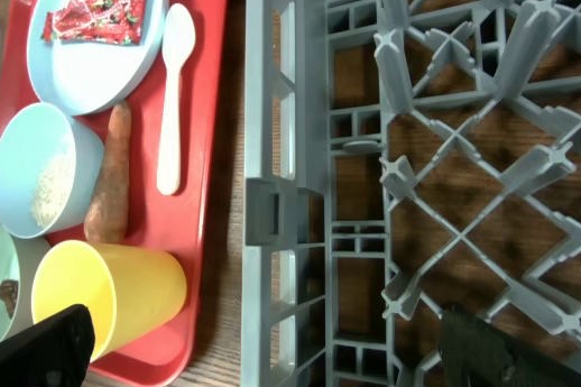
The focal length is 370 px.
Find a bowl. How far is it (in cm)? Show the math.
Location: (46, 139)
Opposite edges: (24, 236), (62, 112)
Size in pixels = √((62 − 24)² + (236 − 112)²) = 130 px
Physical size ≈ 11.6 cm
Depth = focal length × physical size ÷ size in pixels = 370 × 11.6 ÷ 130 = 33.0 cm
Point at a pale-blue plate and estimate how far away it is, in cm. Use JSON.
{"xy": [85, 73], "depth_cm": 36.2}
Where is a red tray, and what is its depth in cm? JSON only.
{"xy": [148, 364], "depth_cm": 29.3}
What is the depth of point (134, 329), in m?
0.223
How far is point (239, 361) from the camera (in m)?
0.262
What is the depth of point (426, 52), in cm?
22.4
